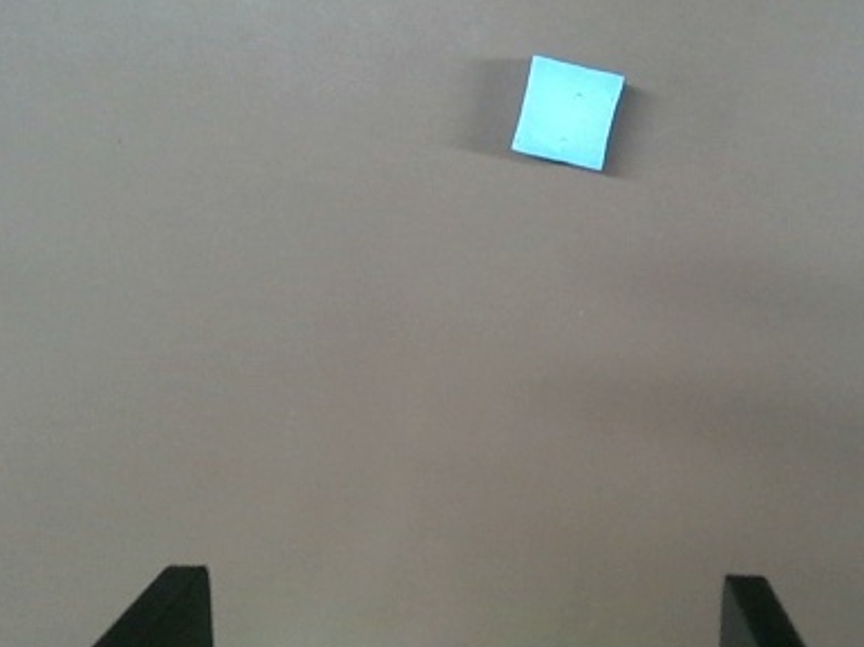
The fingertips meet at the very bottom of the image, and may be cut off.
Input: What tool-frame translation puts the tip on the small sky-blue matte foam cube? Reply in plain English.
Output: Using the gripper's own axes, the move from the fingertips to the small sky-blue matte foam cube is 3.9 cm right, 14.2 cm up and 40.8 cm forward.
